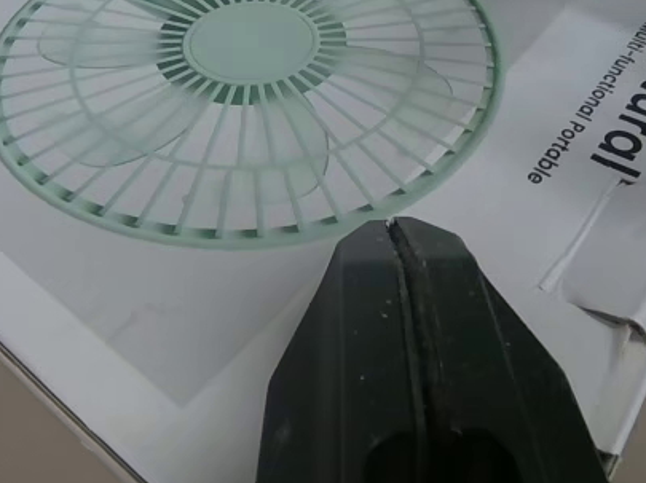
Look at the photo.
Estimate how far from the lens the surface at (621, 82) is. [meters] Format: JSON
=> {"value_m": 0.133}
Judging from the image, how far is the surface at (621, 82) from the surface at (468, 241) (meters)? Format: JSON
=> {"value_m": 0.061}
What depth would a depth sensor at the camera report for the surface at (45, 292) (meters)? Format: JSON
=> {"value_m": 0.098}
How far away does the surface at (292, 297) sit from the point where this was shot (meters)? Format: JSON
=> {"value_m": 0.099}
